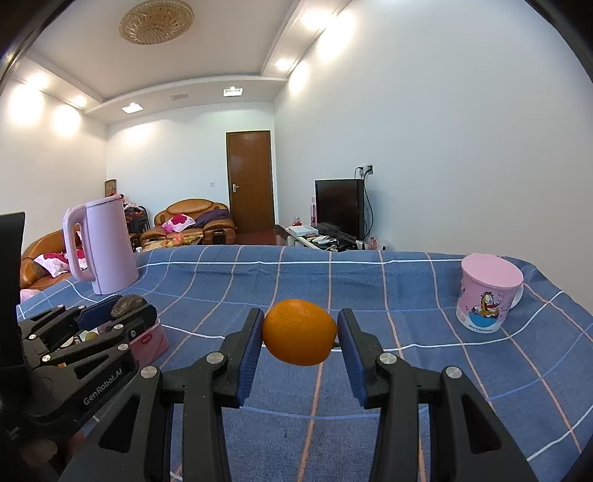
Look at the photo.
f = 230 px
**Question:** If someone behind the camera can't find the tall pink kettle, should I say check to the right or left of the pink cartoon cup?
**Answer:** left

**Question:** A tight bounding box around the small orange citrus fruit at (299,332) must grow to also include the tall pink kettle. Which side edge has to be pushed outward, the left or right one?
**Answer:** left

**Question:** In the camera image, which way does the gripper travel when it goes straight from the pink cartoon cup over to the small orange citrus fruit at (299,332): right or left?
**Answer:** left

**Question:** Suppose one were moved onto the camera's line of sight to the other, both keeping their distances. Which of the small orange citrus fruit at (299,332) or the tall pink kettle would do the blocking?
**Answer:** the small orange citrus fruit

